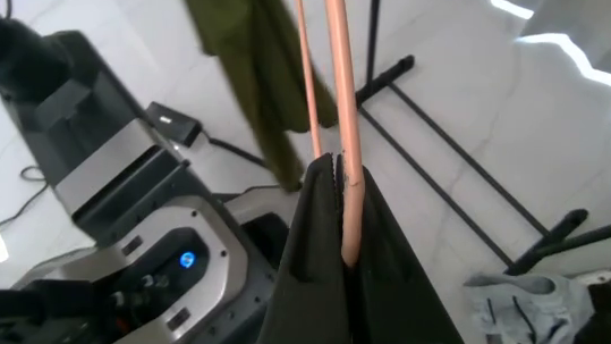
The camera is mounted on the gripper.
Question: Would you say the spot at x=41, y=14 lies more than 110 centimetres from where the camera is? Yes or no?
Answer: Yes

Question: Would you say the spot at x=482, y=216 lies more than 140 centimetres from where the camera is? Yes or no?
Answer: No

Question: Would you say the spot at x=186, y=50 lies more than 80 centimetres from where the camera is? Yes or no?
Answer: Yes

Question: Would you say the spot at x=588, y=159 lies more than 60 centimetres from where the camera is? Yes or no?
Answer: Yes

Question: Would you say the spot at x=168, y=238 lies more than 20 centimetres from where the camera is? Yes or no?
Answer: Yes

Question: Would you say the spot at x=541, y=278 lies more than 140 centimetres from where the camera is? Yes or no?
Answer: No

